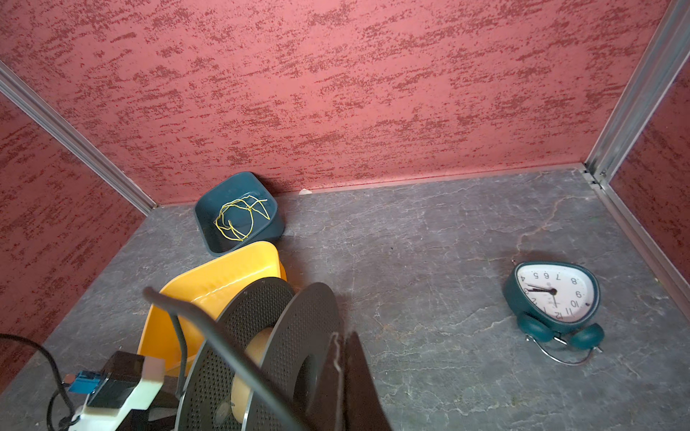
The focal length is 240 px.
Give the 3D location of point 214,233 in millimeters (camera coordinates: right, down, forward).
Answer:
(-305, 55, 585)

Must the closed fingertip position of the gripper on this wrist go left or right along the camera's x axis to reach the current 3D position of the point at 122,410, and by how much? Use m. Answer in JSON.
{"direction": "left", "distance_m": 0.193}

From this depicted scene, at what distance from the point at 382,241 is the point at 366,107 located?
245 mm

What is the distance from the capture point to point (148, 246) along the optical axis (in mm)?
663

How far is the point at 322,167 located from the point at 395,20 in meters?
0.31

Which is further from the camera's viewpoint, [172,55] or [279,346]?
[172,55]

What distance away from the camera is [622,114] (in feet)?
1.32

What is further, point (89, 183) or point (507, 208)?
point (89, 183)

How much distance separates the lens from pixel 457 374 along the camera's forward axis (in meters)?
0.31

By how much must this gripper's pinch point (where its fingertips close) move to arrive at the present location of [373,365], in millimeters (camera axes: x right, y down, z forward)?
(47, 156, 249)

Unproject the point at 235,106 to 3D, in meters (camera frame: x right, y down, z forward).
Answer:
(-0.222, -0.202, 0.510)

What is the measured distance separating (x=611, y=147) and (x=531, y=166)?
0.378 feet

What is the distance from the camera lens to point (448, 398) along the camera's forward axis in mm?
300

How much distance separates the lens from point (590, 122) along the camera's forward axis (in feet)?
1.43

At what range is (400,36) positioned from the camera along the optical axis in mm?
380

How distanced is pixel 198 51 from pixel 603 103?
0.71 m

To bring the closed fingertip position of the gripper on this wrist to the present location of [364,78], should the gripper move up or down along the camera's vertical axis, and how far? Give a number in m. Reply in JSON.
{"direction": "up", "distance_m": 0.269}

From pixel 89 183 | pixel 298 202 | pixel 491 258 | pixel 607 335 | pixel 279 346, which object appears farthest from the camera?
pixel 89 183

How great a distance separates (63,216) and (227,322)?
723 millimetres

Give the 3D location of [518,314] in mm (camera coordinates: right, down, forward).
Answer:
(236, 131, 322)

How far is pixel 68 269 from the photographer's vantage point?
62.8 cm

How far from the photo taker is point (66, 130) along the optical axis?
62.0cm

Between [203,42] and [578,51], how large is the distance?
606 millimetres

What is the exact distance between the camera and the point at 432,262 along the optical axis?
41.9cm

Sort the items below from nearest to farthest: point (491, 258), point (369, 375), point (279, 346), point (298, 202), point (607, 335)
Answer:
1. point (369, 375)
2. point (279, 346)
3. point (607, 335)
4. point (491, 258)
5. point (298, 202)

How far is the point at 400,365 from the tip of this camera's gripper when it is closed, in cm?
29.6

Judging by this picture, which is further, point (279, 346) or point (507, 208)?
point (507, 208)
